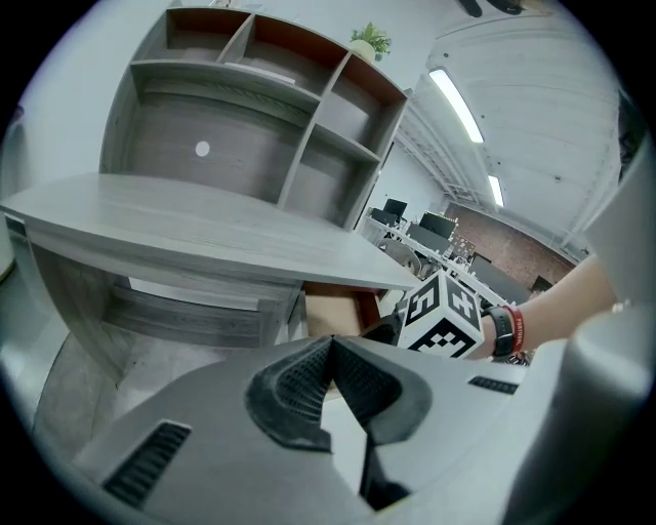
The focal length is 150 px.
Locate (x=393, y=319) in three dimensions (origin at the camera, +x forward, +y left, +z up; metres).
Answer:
(0.223, -0.101, -0.091)

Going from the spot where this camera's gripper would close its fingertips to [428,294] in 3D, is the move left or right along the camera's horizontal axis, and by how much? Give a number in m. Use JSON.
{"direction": "right", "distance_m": 0.098}

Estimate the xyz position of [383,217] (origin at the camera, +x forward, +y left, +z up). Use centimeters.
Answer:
(309.4, -116.3, 92.1)

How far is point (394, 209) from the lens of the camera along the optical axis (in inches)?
118.00

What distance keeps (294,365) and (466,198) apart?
18.942 feet

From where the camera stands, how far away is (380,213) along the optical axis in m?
3.18

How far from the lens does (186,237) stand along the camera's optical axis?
5.18 inches

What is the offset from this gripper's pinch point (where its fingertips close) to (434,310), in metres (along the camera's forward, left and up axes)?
(0.010, -0.087, 0.010)

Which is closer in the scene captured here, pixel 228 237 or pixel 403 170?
pixel 228 237

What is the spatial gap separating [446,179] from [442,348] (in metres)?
5.19

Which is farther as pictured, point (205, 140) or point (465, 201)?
point (465, 201)

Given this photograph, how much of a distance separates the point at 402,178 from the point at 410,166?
420 millimetres

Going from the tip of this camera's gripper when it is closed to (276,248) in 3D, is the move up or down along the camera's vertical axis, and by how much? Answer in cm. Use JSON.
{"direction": "up", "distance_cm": 7.0}

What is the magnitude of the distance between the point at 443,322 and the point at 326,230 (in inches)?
14.17

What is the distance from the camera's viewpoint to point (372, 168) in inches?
18.68

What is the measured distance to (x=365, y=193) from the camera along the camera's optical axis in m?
0.50

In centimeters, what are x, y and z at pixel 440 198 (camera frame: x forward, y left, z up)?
(410.5, -355.2, 201.4)

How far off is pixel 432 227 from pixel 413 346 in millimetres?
2666

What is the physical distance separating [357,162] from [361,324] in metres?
0.56

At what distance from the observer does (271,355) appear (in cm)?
7.6

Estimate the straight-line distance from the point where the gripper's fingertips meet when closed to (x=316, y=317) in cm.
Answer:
20.0

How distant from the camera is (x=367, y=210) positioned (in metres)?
3.58

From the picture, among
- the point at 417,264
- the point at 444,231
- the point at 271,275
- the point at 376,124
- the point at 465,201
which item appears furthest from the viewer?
the point at 465,201

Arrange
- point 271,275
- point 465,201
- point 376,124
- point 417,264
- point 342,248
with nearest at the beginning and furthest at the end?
1. point 271,275
2. point 342,248
3. point 376,124
4. point 417,264
5. point 465,201

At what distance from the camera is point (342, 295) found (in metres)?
0.36

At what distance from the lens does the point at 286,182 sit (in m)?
0.39
